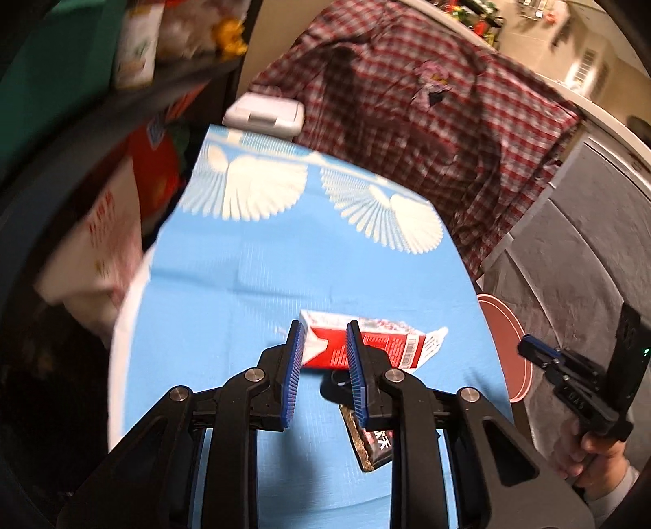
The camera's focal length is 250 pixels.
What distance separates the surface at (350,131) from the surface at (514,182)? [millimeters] Close to 516 mm.
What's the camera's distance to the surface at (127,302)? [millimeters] Depth: 191 mm.
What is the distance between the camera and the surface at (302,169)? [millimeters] 403 mm or so.
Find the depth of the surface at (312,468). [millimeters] I'd say 159 mm.
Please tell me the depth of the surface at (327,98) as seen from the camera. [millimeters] Estimated at 645 mm.
